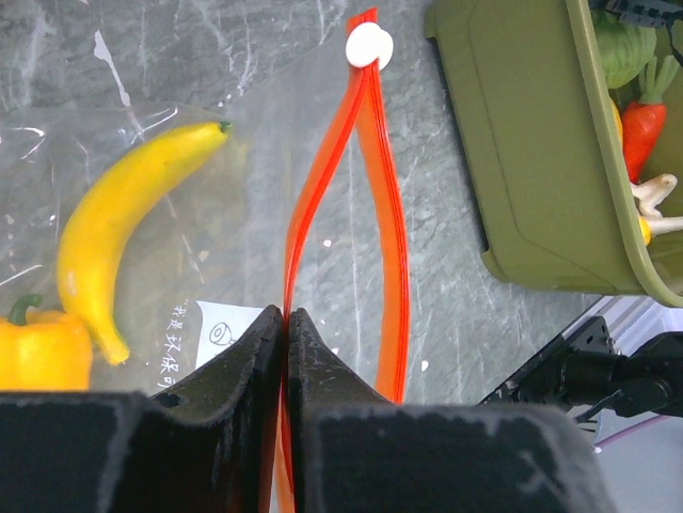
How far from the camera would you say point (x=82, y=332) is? 25.4 cm.
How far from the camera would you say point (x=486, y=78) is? 44.1 cm.
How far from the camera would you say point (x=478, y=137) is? 47.0 cm.
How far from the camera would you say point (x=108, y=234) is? 26.5 cm.
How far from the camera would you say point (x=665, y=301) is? 38.2 cm.
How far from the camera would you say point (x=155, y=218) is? 32.5 cm.
